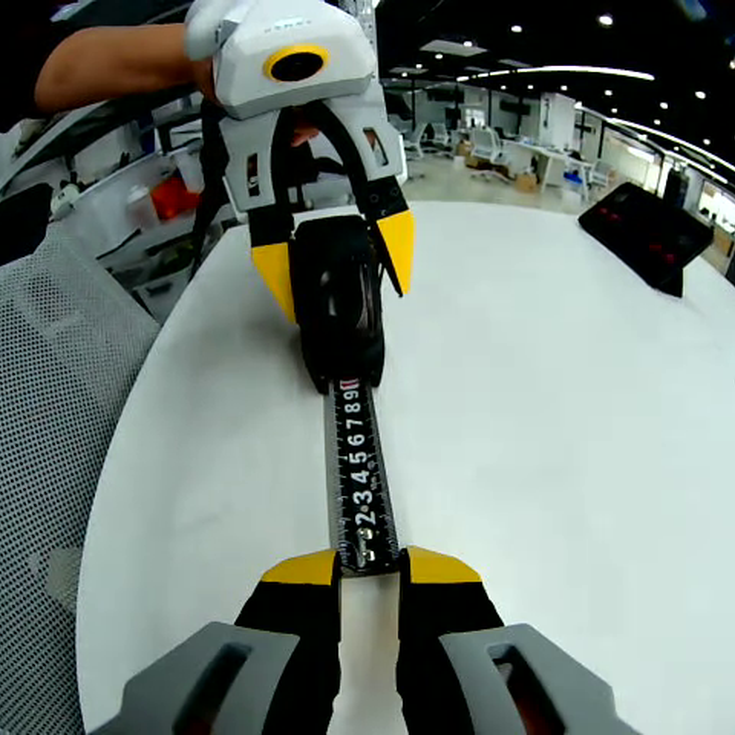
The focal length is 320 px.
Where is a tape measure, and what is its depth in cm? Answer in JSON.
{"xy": [365, 536], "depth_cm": 12.1}
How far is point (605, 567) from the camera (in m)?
0.107
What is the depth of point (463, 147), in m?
3.585
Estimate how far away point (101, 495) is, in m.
0.140
